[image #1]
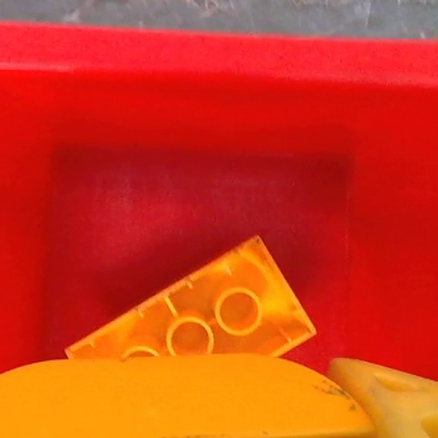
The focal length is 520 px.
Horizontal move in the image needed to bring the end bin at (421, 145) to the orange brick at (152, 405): left.
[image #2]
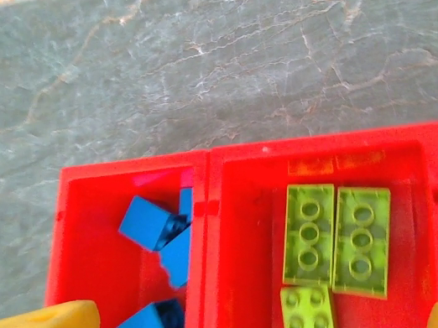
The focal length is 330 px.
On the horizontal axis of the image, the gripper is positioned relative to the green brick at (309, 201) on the left.
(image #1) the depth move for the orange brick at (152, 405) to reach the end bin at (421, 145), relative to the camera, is farther
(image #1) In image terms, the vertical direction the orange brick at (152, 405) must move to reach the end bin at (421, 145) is up.
